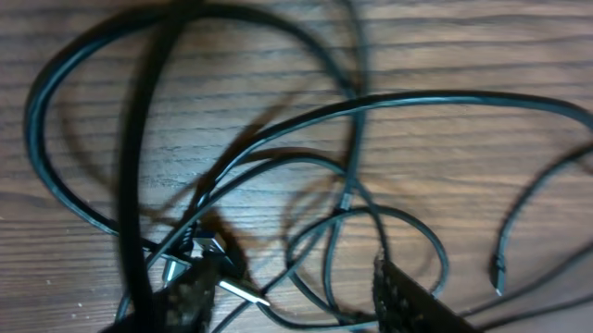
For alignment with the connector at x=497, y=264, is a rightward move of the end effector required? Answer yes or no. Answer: Yes
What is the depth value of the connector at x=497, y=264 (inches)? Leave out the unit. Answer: 9
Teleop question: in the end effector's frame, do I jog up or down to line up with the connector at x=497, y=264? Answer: down
